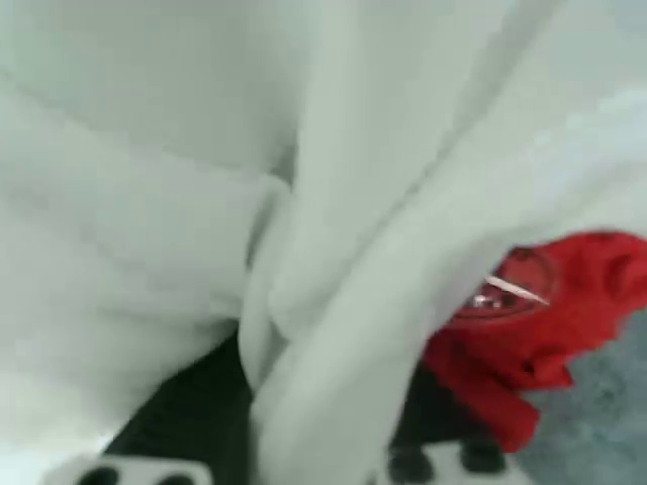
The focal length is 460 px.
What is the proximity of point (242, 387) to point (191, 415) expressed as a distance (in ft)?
0.05

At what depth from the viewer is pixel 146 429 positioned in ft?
0.33

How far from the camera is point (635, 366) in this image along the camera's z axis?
15.8 centimetres

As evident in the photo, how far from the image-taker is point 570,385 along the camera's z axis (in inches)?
6.61

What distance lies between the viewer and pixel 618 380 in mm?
161

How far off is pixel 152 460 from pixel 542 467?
15.7cm

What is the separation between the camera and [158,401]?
0.11 metres

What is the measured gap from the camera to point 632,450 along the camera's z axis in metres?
0.18

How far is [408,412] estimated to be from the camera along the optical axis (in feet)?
0.36

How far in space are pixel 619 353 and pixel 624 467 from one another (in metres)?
0.06

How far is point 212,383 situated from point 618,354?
13.4 cm

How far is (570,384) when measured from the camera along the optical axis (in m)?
0.17

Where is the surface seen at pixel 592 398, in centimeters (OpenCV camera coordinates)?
(9.8, 5.6, 16.5)

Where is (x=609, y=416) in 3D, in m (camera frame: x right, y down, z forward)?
(0.107, 0.064, 0.170)

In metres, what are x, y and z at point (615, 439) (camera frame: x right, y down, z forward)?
(0.112, 0.075, 0.175)

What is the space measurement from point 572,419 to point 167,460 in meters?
0.15

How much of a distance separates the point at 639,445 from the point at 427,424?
0.13 metres

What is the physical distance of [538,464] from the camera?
0.18 m
